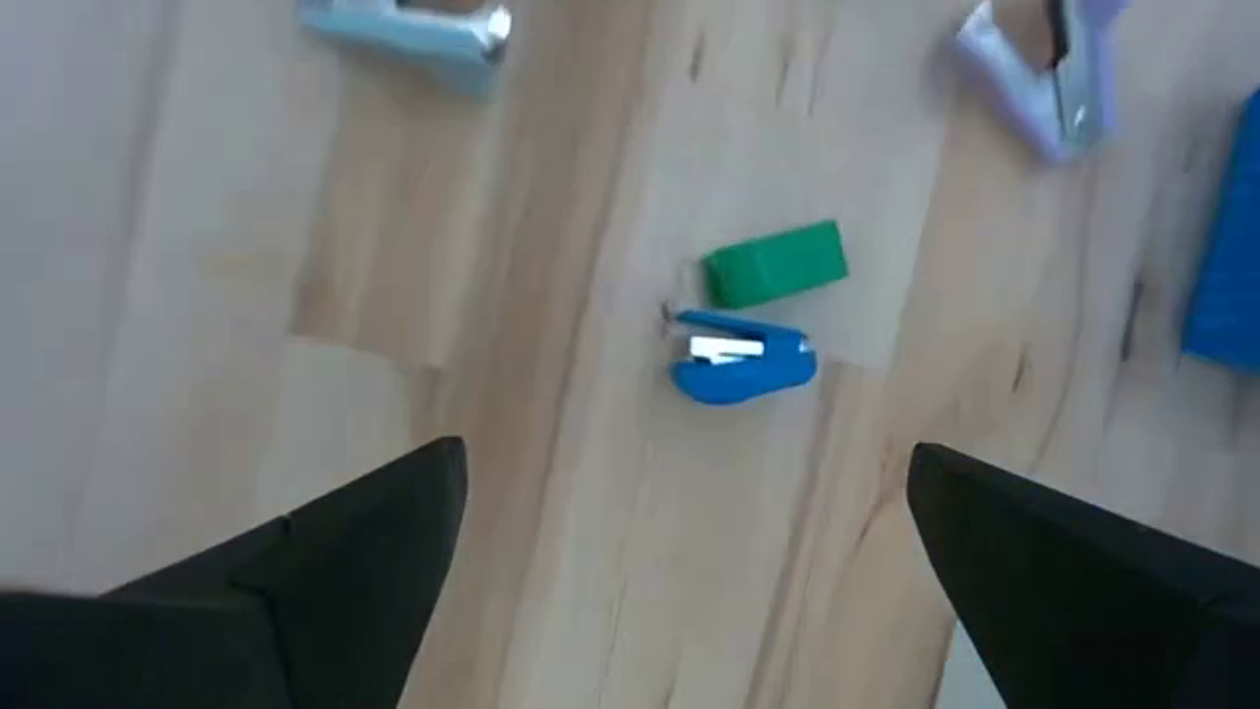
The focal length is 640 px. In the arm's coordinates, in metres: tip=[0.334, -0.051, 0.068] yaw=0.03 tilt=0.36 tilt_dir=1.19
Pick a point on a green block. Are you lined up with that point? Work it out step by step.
Green block: pixel (780, 264)
Going straight down, the gripper lands at: (627, 412)
Offset right in the image ≈ 0.038 m
Offset up in the image ≈ 0.042 m
Image right, in the arm's axes = (cos(yaw), sin(yaw)) = (cos(0.03), sin(0.03)) = (1.000, 0.030)
Image up, in the arm's axes = (-sin(yaw), cos(yaw)) = (-0.030, 1.000)
Move = offset right × image right + offset up × image up = 0.038 × (1.000, 0.030) + 0.042 × (-0.030, 1.000) = (0.037, 0.043) m
New position = tip + move = (0.334, -0.051) + (0.037, 0.043) = (0.371, -0.008) m
Length of the move = √(0.037² + 0.043²) = 0.057 m
Lined up (within 0.02 m)? 0.057 ≥ 0.02, so no
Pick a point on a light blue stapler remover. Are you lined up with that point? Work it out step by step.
Light blue stapler remover: pixel (453, 40)
Going straight down, the gripper lands at: (627, 412)
Offset right in the image ≈ -0.046 m
Offset up in the image ≈ 0.092 m
Image right, in the arm's axes = (cos(yaw), sin(yaw)) = (cos(0.03), sin(0.03)) = (1.000, 0.030)
Image up, in the arm's axes = (-sin(yaw), cos(yaw)) = (-0.030, 1.000)
Move = offset right × image right + offset up × image up = -0.046 × (1.000, 0.030) + 0.092 × (-0.030, 1.000) = (-0.049, 0.091) m
New position = tip + move = (0.334, -0.051) + (-0.049, 0.091) = (0.285, 0.040) m
Length of the move = √((-0.049)² + 0.091²) = 0.103 m
Lined up (within 0.02 m)? 0.103 ≥ 0.02, so no
